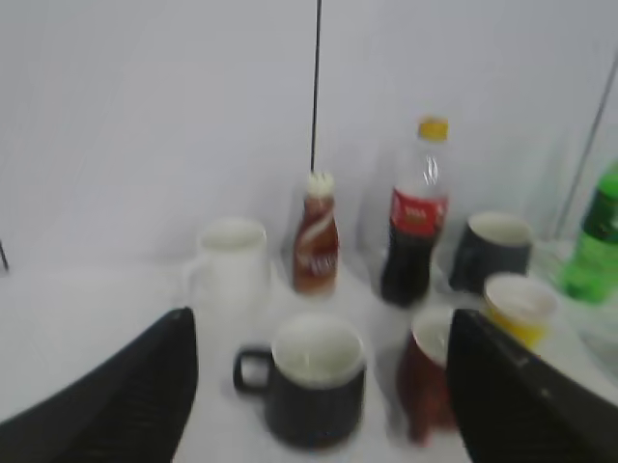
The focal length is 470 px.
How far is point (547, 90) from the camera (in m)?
0.623
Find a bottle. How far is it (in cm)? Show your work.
Position in the image: (419, 203)
Edge pixels: (406, 306), (430, 118)
Size in the image = √((430 − 406)² + (306 − 118)²) = 190 px
Real size ≈ 22.5 cm
Distance = focal length × real size ÷ size in the image = 470 × 22.5 ÷ 190 = 55.7 cm
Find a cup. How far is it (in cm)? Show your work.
Position in the image: (312, 391)
Edge pixels: (279, 330), (342, 440)
Size in the image = √((342 − 279)² + (440 − 330)²) = 127 px
Real size ≈ 10.7 cm
Distance = focal length × real size ÷ size in the image = 470 × 10.7 ÷ 127 = 39.6 cm
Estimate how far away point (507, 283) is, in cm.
51.0
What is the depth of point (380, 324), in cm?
56.4
